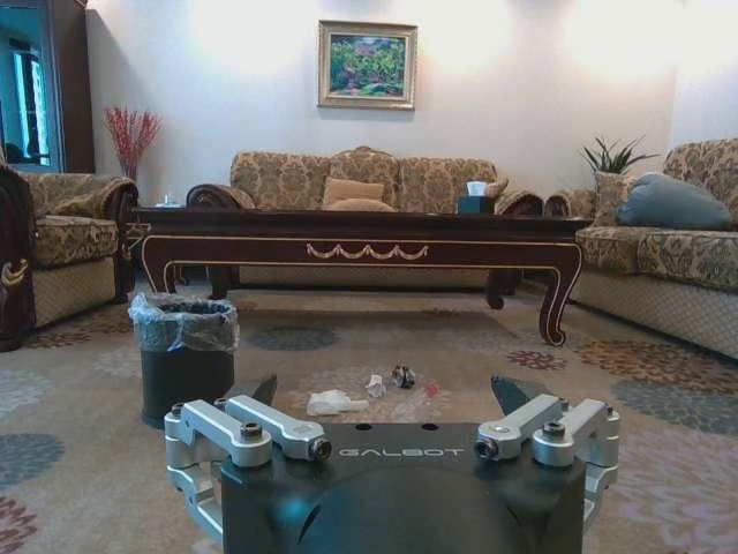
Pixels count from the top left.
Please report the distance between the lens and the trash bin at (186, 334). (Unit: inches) 39.7 inches.
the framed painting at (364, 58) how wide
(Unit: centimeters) 78.5 centimeters.
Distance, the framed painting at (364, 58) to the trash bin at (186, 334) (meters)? 3.278 meters.
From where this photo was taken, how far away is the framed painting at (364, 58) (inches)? 143.2 inches.
